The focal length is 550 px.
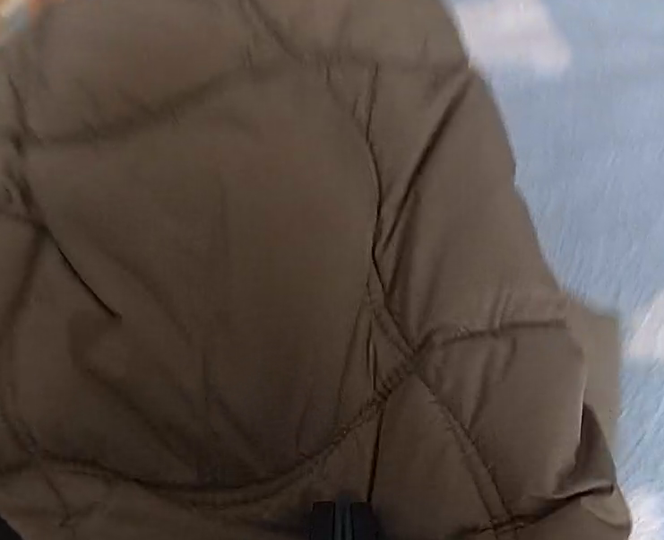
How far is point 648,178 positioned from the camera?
187 millimetres

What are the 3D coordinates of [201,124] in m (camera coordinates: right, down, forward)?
(-0.036, -0.041, 0.148)

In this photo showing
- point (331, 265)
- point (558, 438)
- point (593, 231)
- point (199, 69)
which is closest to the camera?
point (558, 438)

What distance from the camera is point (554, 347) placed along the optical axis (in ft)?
0.380

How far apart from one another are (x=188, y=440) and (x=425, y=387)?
0.057 meters

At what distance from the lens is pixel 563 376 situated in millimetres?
112

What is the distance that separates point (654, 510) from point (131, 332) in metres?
0.150

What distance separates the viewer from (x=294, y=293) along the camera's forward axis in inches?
5.16

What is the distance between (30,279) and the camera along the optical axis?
14.3 centimetres

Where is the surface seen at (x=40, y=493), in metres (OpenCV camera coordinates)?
(-0.078, 0.056, 0.123)

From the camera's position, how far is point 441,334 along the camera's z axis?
121 millimetres

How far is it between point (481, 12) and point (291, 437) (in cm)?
26.3

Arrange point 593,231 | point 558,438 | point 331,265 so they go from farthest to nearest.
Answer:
point 593,231 → point 331,265 → point 558,438

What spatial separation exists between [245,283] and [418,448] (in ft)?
0.186

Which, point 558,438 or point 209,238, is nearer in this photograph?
point 558,438

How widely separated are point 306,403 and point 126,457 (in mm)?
48

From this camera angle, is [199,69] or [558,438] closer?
[558,438]

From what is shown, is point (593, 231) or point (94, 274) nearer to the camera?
point (94, 274)

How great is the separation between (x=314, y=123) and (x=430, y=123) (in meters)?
0.031

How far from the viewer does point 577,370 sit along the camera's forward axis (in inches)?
4.49

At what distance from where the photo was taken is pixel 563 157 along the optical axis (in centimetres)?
20.7

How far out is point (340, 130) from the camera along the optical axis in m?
0.144

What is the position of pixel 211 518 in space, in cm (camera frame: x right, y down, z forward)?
(-2.9, 5.7, 11.8)
